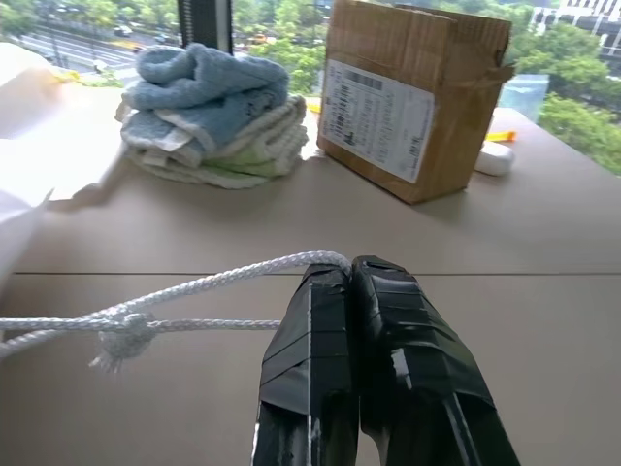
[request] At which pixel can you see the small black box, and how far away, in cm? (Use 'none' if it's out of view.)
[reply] none
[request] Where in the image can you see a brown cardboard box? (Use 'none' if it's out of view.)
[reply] (413, 92)
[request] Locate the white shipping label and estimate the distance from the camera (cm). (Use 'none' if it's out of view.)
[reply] (378, 117), 31 centimetres
